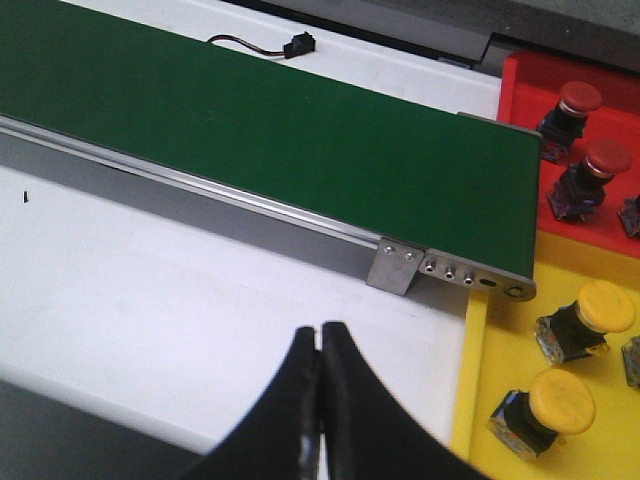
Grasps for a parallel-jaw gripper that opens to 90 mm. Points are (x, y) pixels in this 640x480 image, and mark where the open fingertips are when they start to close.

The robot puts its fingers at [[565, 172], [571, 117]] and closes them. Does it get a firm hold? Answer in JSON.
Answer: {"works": false, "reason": "slips"}

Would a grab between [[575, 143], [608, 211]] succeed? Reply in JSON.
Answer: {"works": true}

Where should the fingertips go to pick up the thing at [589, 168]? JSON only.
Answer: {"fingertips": [[553, 170], [629, 182]]}

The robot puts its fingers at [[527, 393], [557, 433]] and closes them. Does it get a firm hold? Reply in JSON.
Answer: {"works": false, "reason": "too_narrow"}

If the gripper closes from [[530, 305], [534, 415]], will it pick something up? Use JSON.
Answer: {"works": false, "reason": "finger_hits_object"}

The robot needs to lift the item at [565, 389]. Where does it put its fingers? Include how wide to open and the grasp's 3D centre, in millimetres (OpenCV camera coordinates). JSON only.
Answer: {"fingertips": [[511, 370], [574, 459]], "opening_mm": 60, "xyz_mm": [143, 117, 315]}

